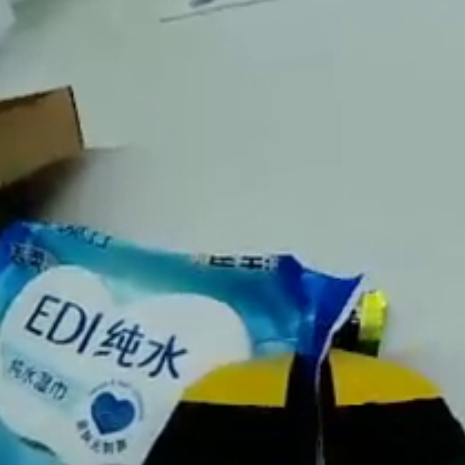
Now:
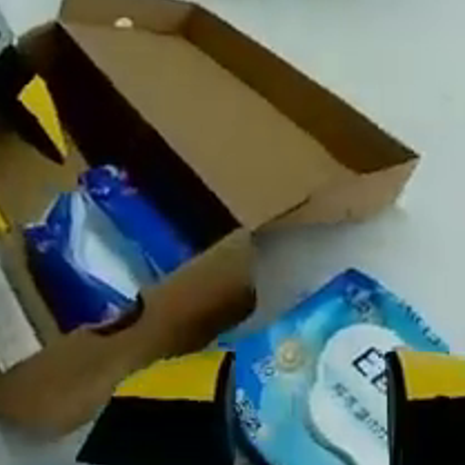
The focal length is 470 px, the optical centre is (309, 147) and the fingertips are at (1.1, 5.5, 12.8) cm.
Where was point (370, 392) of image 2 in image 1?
[48, 352]
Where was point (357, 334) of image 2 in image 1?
[30, 291]
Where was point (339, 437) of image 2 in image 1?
[23, 421]
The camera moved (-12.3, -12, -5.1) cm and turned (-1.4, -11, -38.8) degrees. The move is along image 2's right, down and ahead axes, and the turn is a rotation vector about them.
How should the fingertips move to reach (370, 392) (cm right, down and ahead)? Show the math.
In image 1: (48, 352)
Lens distortion: too large to triangulate
Estimated depth ≈ 21.0 cm
Right of the camera ≈ 3.0 cm
Down from the camera ≈ 12.2 cm
From the fingertips = (right, down, depth) - fingertips = (3.0, 12.2, 21.0) - (1.1, 5.5, 12.8) = (1.9, 6.7, 8.2) cm
Between the fingers? no
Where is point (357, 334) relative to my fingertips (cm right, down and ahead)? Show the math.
In image 1: (30, 291)
Lens distortion: too large to triangulate
Estimated depth ≈ 23.9 cm
Right of the camera ≈ 2.6 cm
Down from the camera ≈ 10.2 cm
From the fingertips = (right, down, depth) - fingertips = (2.6, 10.2, 23.9) - (1.1, 5.5, 12.8) = (1.5, 4.7, 11.1) cm
Between the fingers? no
